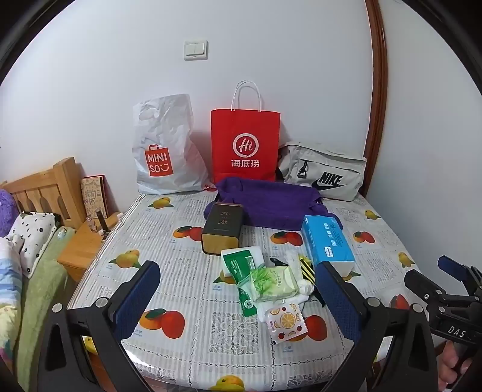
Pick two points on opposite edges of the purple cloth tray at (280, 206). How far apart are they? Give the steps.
Real size ≈ 34.5 cm
Edge pixels: (216, 197), (329, 212)
Size in pixels = √((329 - 216)² + (212 - 197)²) = 114 px
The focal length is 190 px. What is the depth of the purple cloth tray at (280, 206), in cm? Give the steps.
Distance = focal length × real size / size in pixels = 190 × 34.5 / 114 = 57.5 cm
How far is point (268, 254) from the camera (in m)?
0.409
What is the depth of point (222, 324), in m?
0.267
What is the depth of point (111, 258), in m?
0.354
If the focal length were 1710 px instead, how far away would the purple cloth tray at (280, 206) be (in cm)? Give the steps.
Distance = focal length × real size / size in pixels = 1710 × 34.5 / 114 = 517.5 cm
